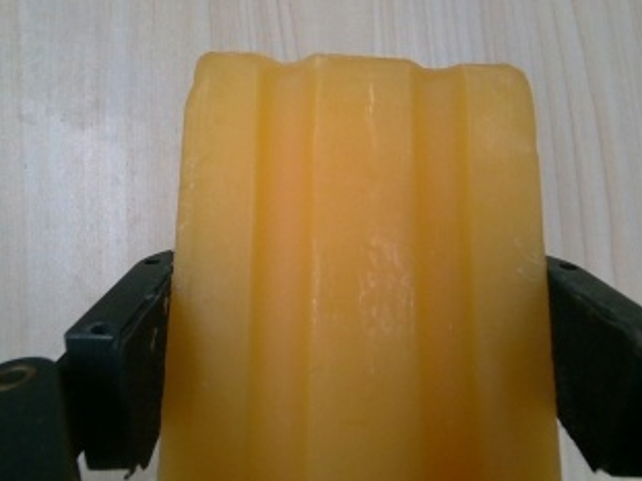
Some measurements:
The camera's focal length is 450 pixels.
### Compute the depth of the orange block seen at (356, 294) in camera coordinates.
7.7 centimetres

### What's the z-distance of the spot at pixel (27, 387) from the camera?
5.9 centimetres

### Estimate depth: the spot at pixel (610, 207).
22.1 centimetres

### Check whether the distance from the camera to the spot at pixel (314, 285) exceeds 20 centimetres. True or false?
false

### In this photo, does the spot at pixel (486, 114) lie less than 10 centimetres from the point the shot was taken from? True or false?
true

